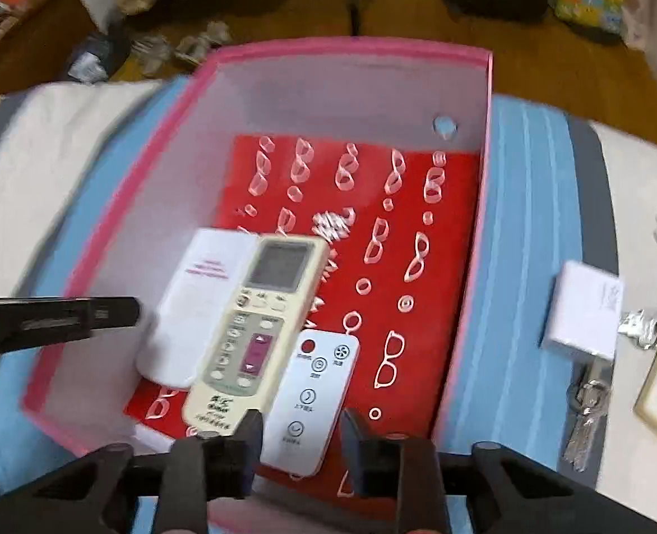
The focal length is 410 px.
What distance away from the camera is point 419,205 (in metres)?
0.292

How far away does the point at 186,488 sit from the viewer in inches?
2.59

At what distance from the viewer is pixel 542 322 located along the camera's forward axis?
258mm

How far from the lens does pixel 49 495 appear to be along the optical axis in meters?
0.060

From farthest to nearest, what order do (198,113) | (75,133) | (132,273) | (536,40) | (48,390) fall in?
(536,40) > (75,133) > (198,113) > (132,273) > (48,390)

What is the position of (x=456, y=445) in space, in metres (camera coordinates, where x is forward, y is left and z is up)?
(0.229, -0.079, -0.105)

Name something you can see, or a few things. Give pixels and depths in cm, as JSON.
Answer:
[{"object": "beige remote", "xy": [261, 323], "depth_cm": 26.6}, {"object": "flat white box", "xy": [583, 318], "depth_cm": 22.9}, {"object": "foil scrap", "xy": [642, 323], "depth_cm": 24.1}]

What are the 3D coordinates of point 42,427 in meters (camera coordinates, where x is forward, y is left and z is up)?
(0.180, 0.158, -0.083)

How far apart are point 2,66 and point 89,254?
38.57 inches

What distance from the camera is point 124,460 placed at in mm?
74

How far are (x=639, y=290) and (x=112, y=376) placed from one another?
0.390m

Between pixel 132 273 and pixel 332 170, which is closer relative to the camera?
pixel 132 273

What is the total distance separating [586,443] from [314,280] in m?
0.210

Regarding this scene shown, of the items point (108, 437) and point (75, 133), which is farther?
point (75, 133)

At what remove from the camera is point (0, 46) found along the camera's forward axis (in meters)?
0.700

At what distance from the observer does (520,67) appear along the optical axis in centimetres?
105.4

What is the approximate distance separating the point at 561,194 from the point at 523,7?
125.5cm

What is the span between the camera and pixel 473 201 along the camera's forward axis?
27.5 cm
